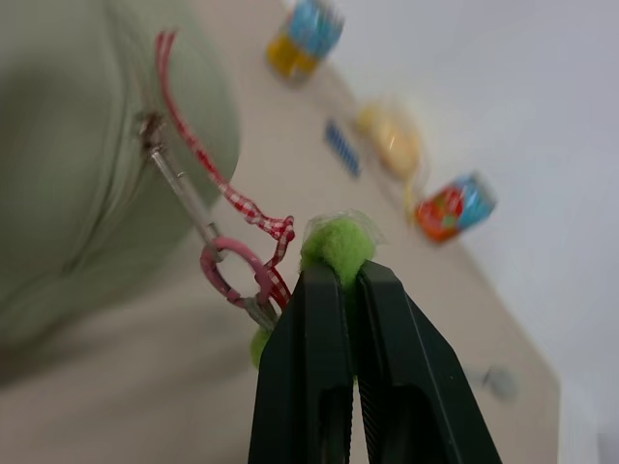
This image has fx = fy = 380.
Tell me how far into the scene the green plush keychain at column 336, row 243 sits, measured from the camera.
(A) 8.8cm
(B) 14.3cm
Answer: A
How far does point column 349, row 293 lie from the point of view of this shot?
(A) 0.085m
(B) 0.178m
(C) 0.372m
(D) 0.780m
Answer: A
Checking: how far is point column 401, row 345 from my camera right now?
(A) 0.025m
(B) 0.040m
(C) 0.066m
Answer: C
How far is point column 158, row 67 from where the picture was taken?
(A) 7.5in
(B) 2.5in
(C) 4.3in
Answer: C
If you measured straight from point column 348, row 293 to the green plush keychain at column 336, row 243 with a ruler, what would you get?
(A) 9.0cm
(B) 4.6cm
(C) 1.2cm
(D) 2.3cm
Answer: C
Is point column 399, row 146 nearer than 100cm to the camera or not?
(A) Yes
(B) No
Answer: A
